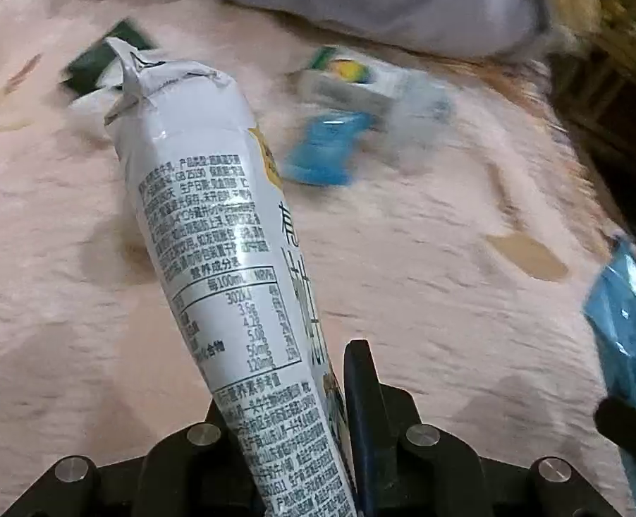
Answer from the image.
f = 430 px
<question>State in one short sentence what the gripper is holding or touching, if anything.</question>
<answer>The gripper is holding a long white package with printed Chinese text.</answer>
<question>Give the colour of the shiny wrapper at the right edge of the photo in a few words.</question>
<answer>Bright blue</answer>
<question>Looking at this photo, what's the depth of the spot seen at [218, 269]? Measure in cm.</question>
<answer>About 6.5cm.</answer>
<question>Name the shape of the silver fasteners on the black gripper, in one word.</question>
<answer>Round</answer>
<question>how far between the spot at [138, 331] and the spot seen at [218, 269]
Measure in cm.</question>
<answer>About 13.4cm.</answer>
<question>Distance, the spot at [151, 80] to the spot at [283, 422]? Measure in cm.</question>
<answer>About 6.3cm.</answer>
